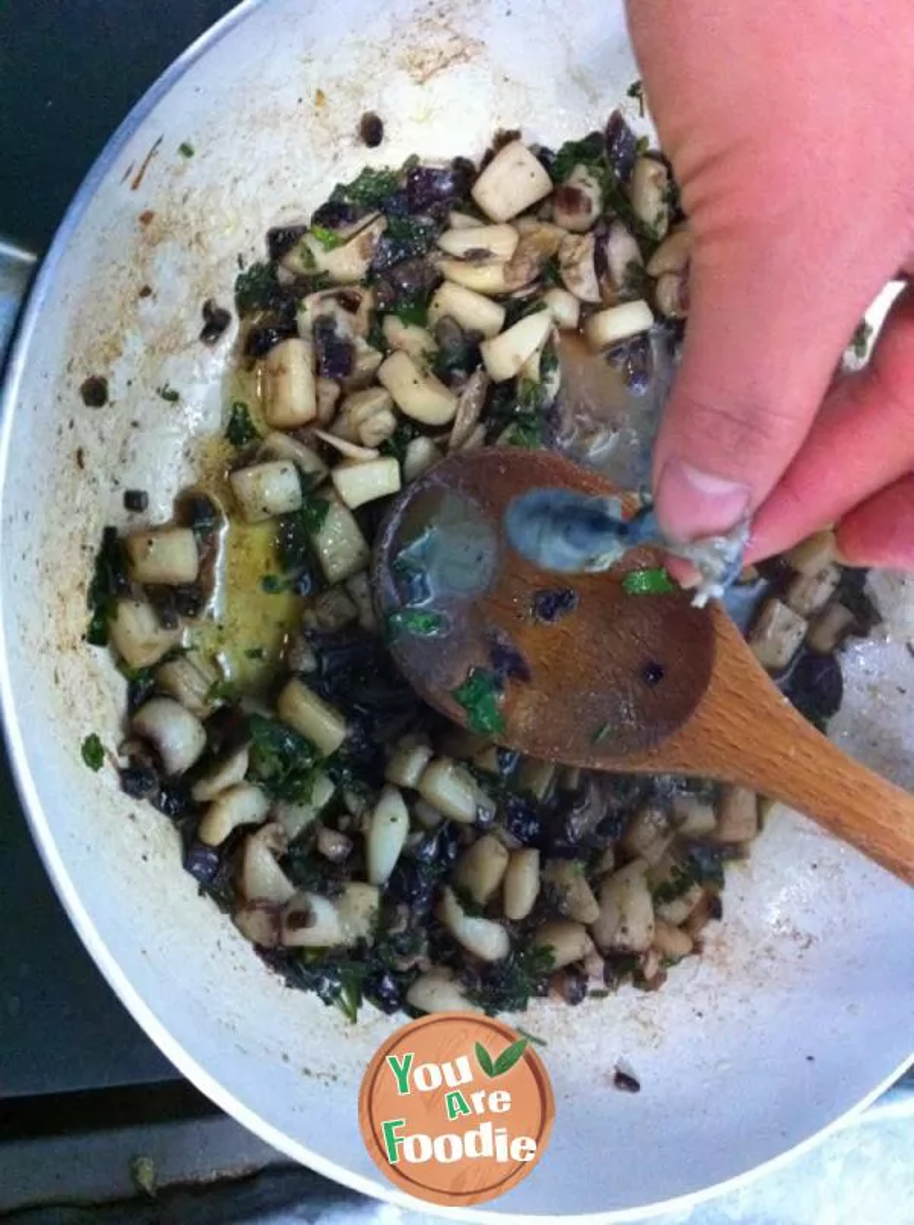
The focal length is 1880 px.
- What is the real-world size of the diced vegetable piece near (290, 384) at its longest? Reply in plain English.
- Tip to tip, the diced vegetable piece near (290, 384) measures about 2.0 cm.
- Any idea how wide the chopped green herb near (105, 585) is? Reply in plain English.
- The chopped green herb near (105, 585) is roughly 0.8 cm across.
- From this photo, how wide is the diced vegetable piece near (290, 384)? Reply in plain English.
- For the diced vegetable piece near (290, 384), the width is 1.2 cm.
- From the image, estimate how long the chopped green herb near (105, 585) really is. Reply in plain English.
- From one end to the other, the chopped green herb near (105, 585) is roughly 2.4 cm.
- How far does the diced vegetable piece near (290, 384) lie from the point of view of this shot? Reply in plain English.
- From the viewpoint of this photo, the diced vegetable piece near (290, 384) is 41.7 cm away.
